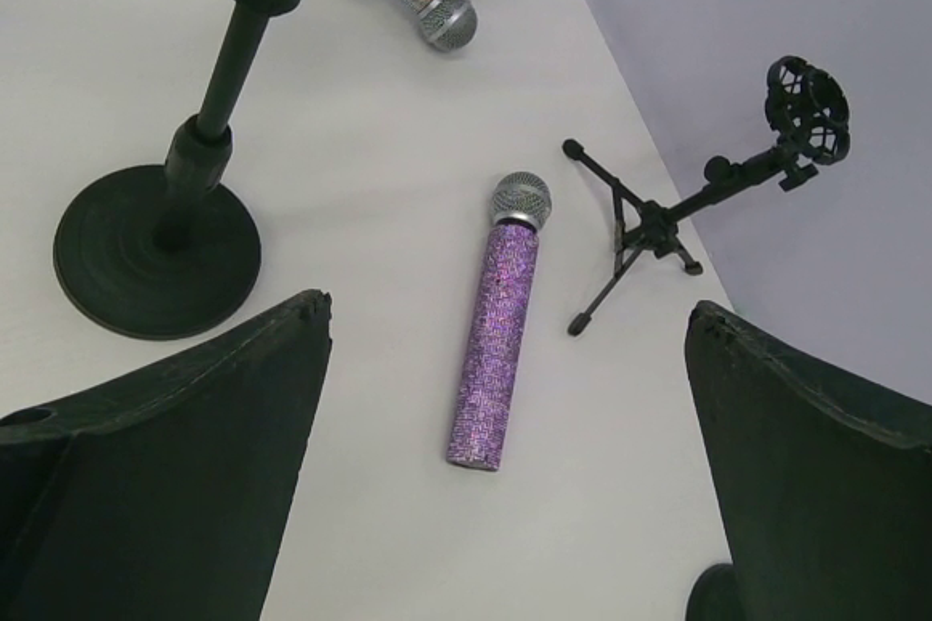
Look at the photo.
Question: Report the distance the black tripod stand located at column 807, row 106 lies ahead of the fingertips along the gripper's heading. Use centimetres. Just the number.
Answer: 32.0

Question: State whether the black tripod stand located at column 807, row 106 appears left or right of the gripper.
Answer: right

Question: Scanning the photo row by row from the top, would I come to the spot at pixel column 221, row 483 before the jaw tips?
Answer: no

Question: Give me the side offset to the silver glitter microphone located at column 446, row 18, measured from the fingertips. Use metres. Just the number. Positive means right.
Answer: -0.057

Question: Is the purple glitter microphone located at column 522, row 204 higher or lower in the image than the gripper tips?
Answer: higher

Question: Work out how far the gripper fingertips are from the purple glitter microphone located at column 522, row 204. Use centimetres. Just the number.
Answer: 35.4

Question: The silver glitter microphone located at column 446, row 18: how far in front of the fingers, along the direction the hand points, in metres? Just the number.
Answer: 0.392

